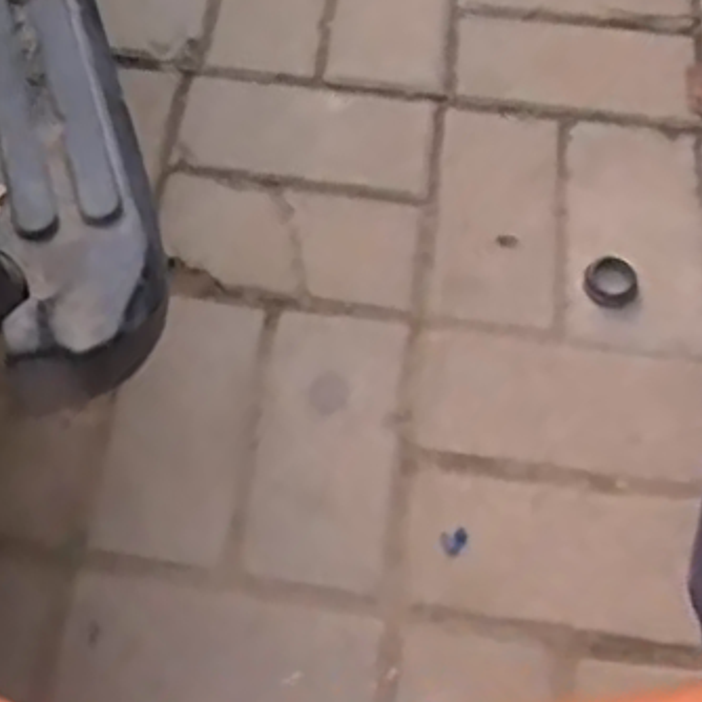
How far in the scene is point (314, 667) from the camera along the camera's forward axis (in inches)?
28.14

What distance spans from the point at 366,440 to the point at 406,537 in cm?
6.5

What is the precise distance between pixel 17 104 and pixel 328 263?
1.071 ft

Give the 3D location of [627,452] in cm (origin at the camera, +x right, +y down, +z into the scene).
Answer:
(17.6, 6.3, 79.3)

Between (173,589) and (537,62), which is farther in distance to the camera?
(537,62)

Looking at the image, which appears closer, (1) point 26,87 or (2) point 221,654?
(1) point 26,87

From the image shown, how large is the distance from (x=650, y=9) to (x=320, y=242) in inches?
14.10

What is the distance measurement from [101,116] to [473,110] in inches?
16.90

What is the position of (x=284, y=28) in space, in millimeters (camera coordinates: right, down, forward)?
(-53, -263, 935)

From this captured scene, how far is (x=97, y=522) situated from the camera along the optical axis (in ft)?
2.447

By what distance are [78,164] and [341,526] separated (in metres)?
0.320

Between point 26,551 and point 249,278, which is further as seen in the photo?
point 249,278

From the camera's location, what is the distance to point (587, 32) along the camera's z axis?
96.7 centimetres

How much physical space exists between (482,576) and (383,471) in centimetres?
8.6

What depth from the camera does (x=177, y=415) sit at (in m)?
0.784

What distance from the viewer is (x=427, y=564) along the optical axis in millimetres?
753

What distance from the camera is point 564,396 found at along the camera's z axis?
2.657ft

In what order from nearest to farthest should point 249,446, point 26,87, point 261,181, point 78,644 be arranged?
point 26,87 → point 78,644 → point 249,446 → point 261,181

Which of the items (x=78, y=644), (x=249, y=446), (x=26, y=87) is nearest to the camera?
(x=26, y=87)

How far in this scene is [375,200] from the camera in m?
0.867

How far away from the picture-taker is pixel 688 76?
944mm

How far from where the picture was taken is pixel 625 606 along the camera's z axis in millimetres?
753

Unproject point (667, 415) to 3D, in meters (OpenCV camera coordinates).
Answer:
(0.204, 0.039, 0.800)
